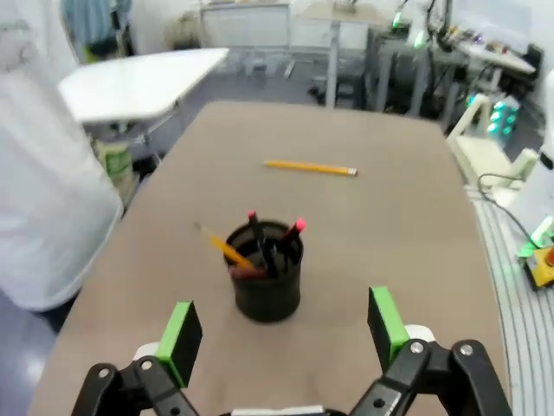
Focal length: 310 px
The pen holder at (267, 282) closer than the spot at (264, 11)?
yep

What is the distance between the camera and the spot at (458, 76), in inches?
approx. 76.9 inches

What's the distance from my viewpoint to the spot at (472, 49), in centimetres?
approx. 173.6 centimetres

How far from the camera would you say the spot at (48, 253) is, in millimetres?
approx. 449 millimetres

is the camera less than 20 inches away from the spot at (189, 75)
nope

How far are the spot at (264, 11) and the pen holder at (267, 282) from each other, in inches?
approx. 163.3 inches

